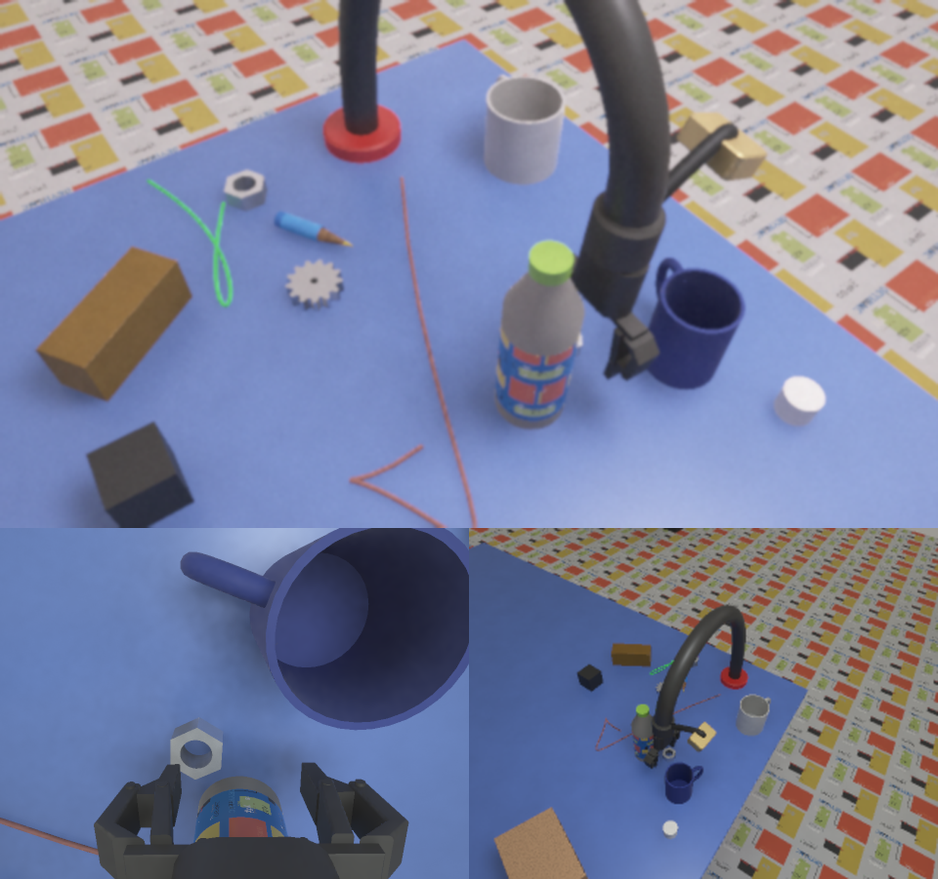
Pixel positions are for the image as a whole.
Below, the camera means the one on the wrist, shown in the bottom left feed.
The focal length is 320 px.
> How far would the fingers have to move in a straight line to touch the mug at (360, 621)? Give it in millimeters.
111 mm
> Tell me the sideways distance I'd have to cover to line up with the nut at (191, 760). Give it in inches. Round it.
1 in to the left
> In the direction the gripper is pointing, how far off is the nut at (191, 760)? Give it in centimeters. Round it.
3 cm
